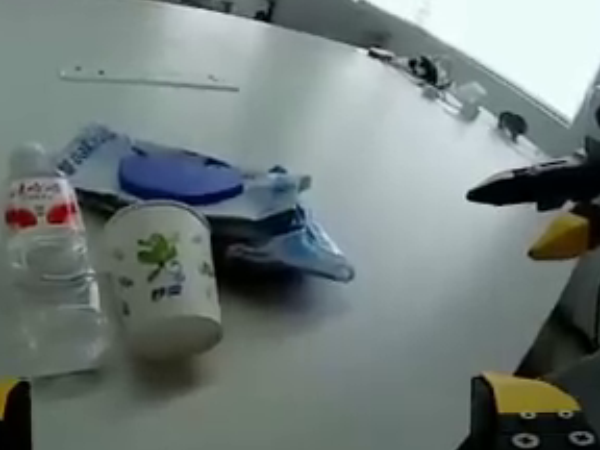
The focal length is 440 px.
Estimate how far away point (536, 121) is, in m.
2.036
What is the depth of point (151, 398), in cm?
22.5
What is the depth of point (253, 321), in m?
0.305
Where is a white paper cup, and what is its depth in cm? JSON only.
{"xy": [161, 263], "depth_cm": 24.0}
